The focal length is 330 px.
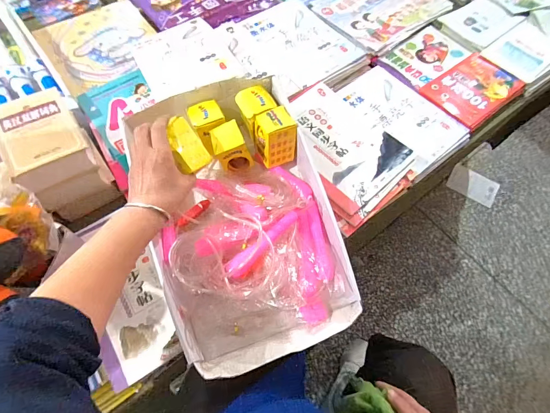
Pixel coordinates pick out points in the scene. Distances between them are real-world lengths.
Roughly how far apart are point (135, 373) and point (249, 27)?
2.409ft

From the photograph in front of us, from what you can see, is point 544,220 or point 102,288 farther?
point 544,220

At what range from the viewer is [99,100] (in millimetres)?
675

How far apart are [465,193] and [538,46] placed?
57.6 centimetres

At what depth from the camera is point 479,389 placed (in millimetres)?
958

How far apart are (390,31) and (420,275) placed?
75.8 centimetres

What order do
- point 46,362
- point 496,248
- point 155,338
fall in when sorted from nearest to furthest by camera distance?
point 46,362 < point 155,338 < point 496,248

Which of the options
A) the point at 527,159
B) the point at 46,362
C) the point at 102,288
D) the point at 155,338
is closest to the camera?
the point at 46,362

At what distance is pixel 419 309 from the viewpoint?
3.476 ft

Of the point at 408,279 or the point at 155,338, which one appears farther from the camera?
the point at 408,279

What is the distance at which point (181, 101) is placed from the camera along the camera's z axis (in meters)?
0.55

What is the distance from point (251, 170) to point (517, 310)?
3.383ft

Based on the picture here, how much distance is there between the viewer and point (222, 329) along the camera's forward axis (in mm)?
474

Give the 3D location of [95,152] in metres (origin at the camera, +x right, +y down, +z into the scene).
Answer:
(-0.341, -0.102, 0.625)

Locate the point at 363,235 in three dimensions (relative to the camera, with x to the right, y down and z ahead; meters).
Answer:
(0.311, 0.103, 1.154)

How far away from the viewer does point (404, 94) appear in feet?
2.38

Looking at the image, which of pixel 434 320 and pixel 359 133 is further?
pixel 434 320

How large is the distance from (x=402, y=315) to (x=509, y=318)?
0.34 meters

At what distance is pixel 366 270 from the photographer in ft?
3.67

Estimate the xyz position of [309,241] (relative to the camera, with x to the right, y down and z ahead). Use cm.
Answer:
(5.4, 5.4, 51.3)

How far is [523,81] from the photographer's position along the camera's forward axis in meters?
0.75

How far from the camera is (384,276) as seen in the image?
110.8 centimetres

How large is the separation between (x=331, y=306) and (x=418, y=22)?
28.49 inches
